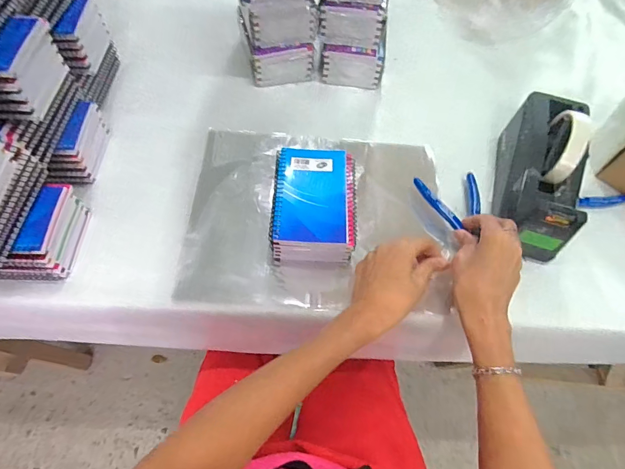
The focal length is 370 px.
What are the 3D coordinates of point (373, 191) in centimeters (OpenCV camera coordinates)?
(8.5, -6.0, 52.1)

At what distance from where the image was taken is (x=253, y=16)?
1.656ft

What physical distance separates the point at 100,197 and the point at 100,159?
58 millimetres

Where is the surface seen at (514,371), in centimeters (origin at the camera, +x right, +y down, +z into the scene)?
(18.5, 12.5, 34.3)

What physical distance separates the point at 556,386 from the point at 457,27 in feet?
3.396

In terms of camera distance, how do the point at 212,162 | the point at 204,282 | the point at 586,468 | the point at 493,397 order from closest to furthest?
1. the point at 493,397
2. the point at 204,282
3. the point at 212,162
4. the point at 586,468

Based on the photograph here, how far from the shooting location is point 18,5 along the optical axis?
390 mm

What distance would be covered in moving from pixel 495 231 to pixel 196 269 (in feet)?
1.109

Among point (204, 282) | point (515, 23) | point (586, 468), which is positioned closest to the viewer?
point (204, 282)

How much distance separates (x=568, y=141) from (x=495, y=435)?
32.7 cm

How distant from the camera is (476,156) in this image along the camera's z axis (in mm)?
541

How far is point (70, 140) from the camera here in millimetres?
441

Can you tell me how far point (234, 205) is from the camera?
47.8 cm

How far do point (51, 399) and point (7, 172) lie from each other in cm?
100.8

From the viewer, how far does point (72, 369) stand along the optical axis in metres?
1.090

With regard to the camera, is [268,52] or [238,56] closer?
[268,52]

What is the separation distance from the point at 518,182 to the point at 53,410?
50.19 inches

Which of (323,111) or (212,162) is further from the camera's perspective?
(323,111)

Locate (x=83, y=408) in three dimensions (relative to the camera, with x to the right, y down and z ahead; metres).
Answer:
(-0.664, 0.505, 1.087)

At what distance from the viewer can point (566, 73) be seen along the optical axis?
656 mm

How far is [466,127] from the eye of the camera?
56.9 cm

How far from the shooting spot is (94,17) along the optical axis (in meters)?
0.486

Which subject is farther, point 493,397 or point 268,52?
point 268,52
